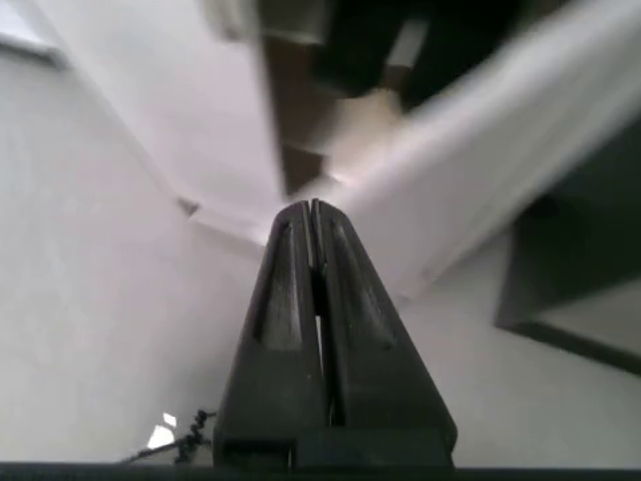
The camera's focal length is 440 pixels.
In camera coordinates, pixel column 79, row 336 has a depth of 98.9cm.
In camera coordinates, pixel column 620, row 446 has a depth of 94.1cm.
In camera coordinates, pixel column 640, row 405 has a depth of 94.8cm.
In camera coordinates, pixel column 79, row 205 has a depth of 107.9cm.
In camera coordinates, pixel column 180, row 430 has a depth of 93.6cm.
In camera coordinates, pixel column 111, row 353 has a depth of 97.7cm.
